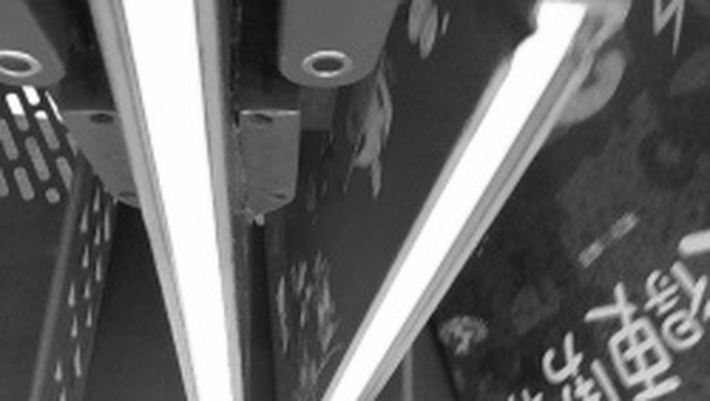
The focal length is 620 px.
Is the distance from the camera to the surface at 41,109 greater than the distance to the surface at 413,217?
yep
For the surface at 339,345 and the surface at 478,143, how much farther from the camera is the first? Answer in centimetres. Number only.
5.3
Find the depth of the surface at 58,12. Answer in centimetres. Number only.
6.3
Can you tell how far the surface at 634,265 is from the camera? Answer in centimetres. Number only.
17.8
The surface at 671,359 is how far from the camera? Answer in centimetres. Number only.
16.7
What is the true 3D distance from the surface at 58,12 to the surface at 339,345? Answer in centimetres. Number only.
8.6
